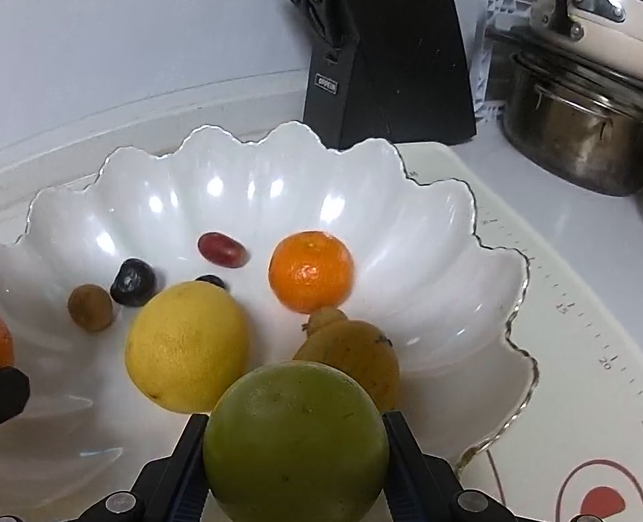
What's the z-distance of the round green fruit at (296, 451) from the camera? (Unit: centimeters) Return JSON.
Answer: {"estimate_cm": 8.1}
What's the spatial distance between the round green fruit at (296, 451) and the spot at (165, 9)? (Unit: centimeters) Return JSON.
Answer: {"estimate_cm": 40.8}
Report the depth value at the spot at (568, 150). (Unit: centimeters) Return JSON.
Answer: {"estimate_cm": 36.5}
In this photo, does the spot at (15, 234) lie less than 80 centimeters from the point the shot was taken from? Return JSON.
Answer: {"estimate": true}
